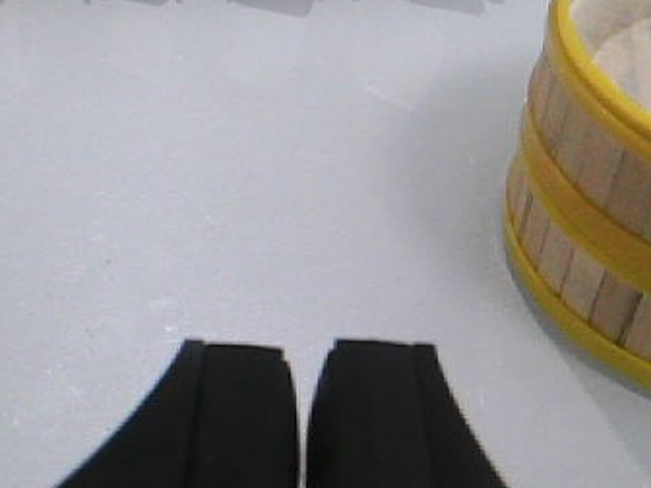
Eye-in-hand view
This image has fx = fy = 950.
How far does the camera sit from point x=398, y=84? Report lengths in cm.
58.3 cm

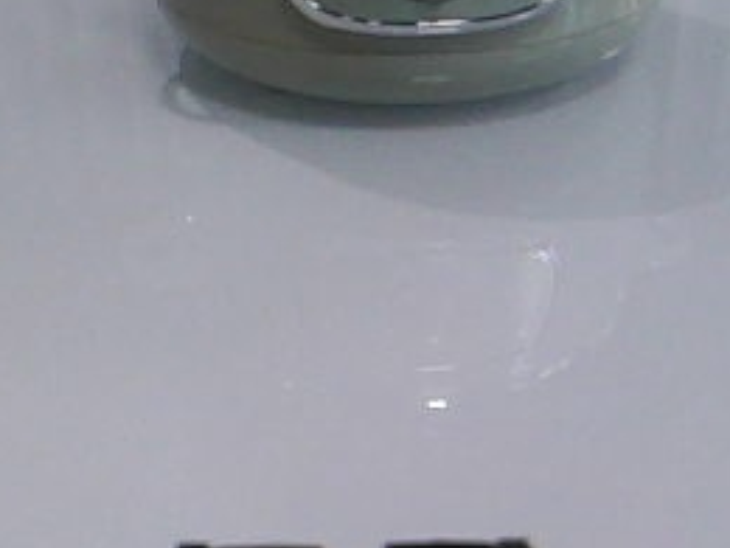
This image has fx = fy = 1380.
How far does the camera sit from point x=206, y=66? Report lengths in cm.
66.7 cm

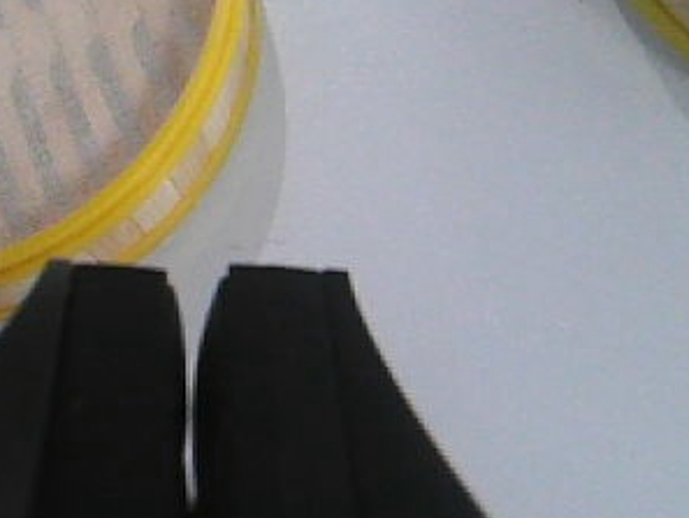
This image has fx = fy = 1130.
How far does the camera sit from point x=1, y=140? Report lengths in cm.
38.7 cm

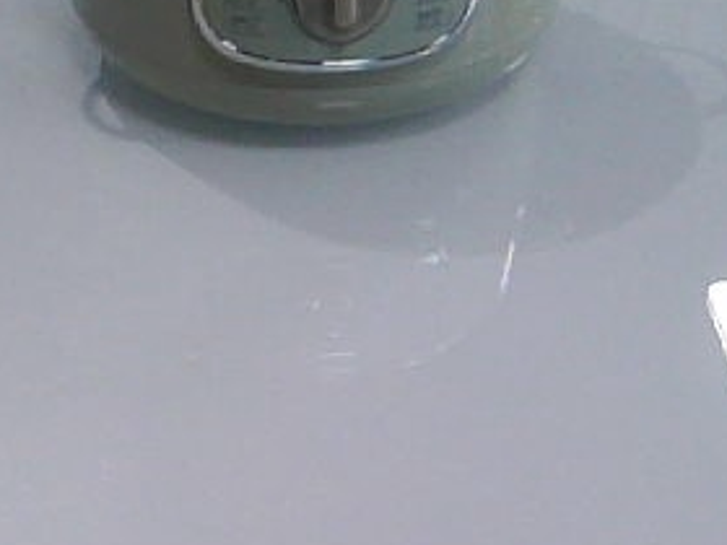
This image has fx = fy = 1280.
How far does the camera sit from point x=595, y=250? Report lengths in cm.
54.7 cm

